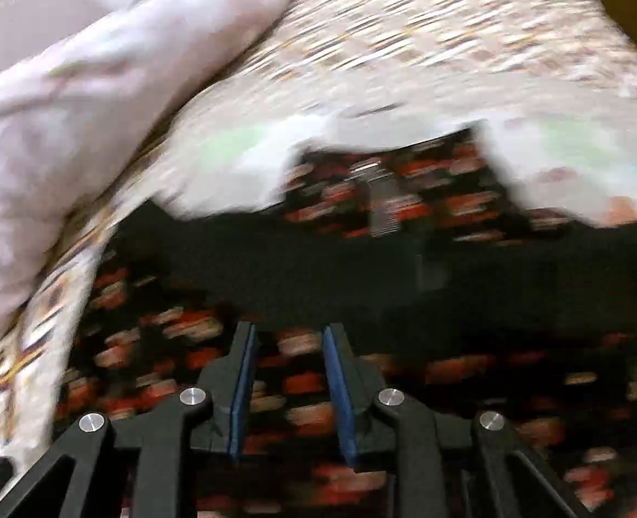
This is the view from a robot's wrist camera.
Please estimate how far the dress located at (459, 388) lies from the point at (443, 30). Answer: 60.6 centimetres
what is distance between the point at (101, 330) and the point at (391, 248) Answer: 23.1 centimetres
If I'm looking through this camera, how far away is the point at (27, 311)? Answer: 33.6 centimetres
